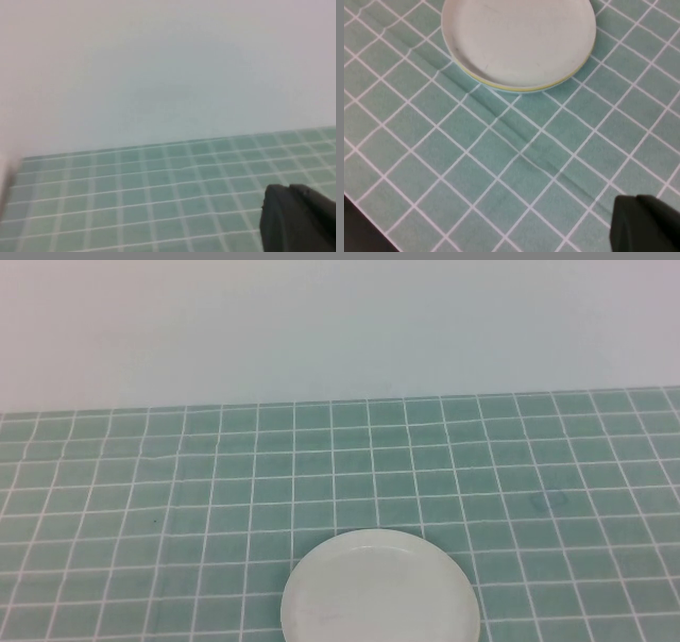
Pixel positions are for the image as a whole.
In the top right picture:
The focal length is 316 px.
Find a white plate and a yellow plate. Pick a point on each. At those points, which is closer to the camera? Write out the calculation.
White plate: pixel (519, 39), depth ≈ 42.6 cm
Yellow plate: pixel (522, 87), depth ≈ 37.9 cm
Comparison: 37.9 < 42.6
Closer: yellow plate
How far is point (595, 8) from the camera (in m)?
0.457
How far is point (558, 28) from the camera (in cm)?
43.2
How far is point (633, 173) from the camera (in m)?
0.367
